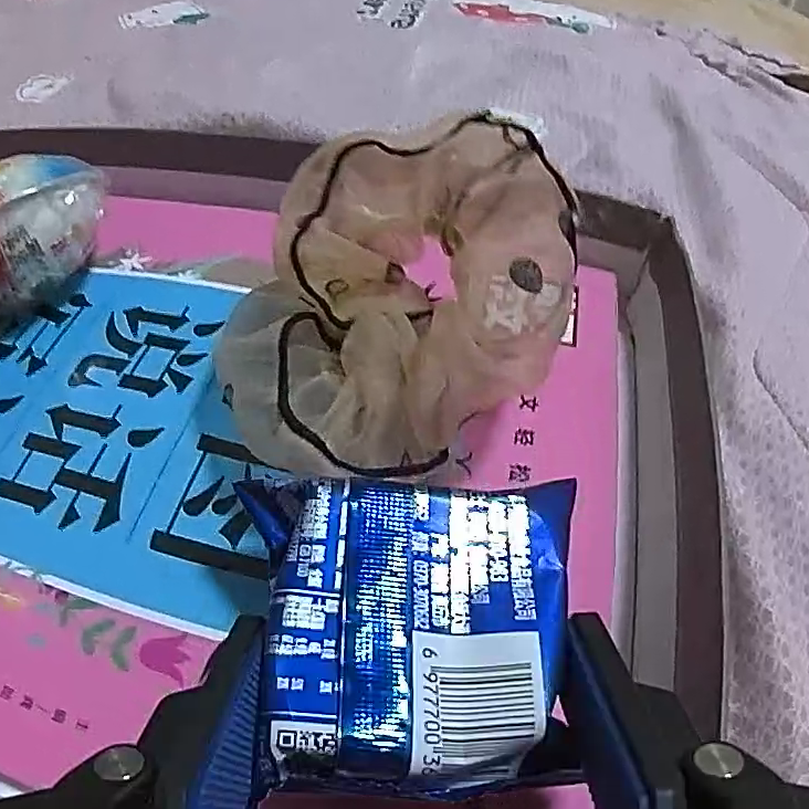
Q1. i need the depth for the blue foil snack pack seen at column 418, row 608
Use a full sentence.
A1. In camera coordinates, the blue foil snack pack seen at column 418, row 608 has a depth of 11.1 cm.

Q2. What's the depth to the sheer beige scrunchie? Use a full sentence.
A2. Along the camera's viewing axis, the sheer beige scrunchie is 15.9 cm out.

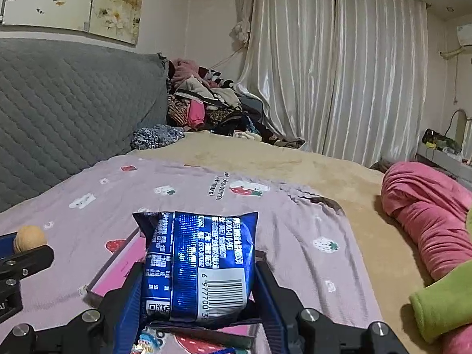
Q3. i need the depth for the barcoded blue packet seen at column 200, row 259
Use a full sentence.
A3. In camera coordinates, the barcoded blue packet seen at column 200, row 259 has a depth of 11.0 cm.

